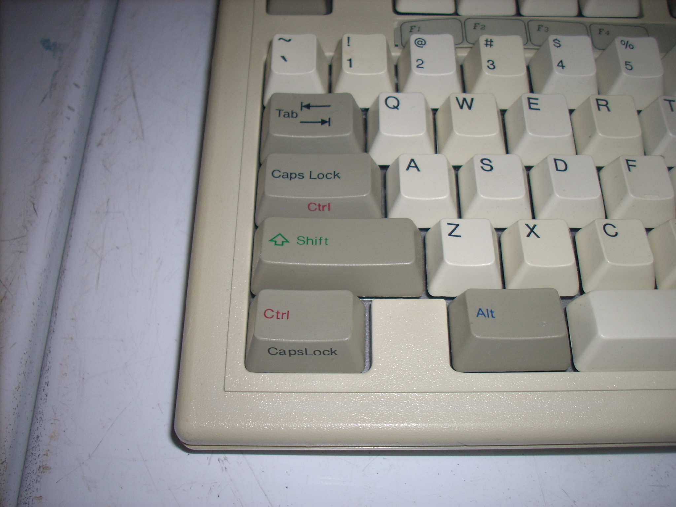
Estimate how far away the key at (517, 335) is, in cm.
16.8
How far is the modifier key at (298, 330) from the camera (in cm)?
16.5
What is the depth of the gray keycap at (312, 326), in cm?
16.5
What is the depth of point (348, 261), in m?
0.17
